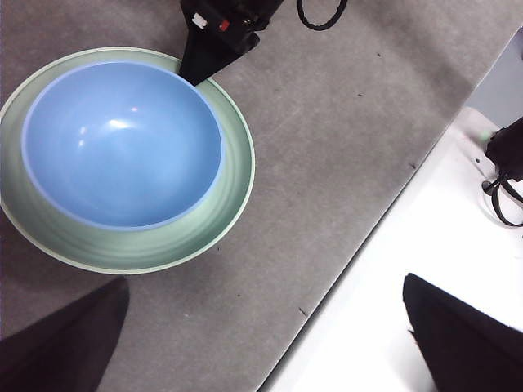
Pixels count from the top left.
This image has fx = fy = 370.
Would turning the camera right reduce the error in centring the green plate at (x=90, y=248)? Return JSON. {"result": "no"}
Would the test x < width / 2 evaluate to true for the blue bowl at (x=122, y=140)? Return JSON. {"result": "yes"}
